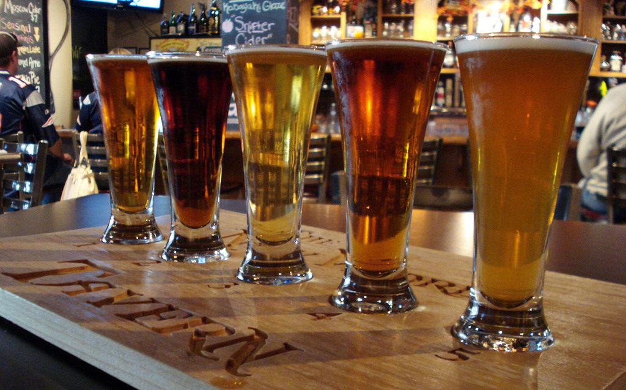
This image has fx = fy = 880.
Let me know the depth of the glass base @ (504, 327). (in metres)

0.43 m

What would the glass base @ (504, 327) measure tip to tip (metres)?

0.05 m

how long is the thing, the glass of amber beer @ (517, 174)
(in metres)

0.15 m

